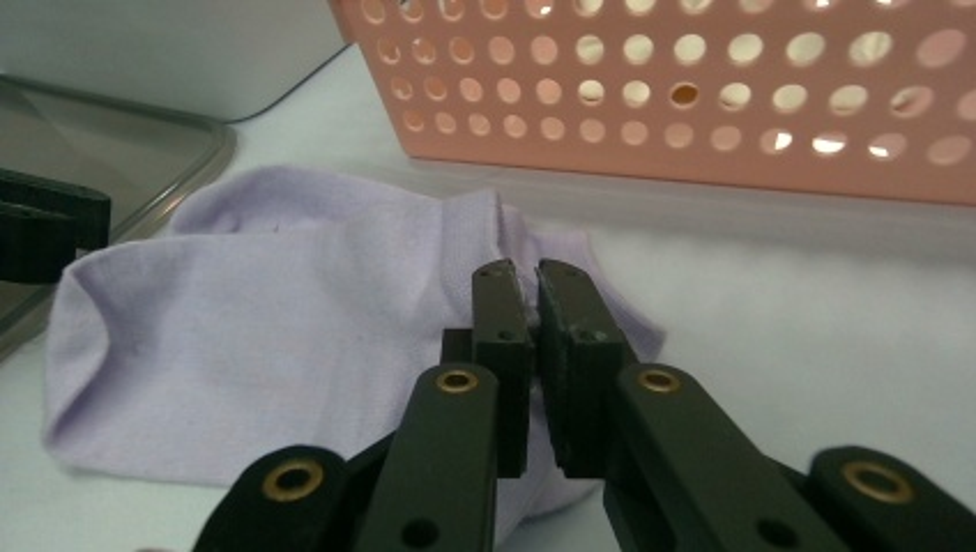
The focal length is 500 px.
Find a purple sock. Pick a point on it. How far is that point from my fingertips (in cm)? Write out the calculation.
Where the fingertips would meet: pixel (526, 304), depth ≈ 11.2 cm
Purple sock: pixel (263, 320), depth ≈ 16.1 cm
Ahead = object depth - fingertip depth = 16.1 - 11.2 = 4.9 cm
Right of the fingertips ≈ -8.1 cm
Down from the fingertips ≈ 0.8 cm
Total distance = sqrt(ahead^2 + right^2 + down^2) = sqrt(4.9^2 + (-8.1)^2 + 0.8^2) = 9.5 cm
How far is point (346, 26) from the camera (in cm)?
18.2
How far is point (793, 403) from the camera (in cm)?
12.8
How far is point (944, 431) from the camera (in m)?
0.118
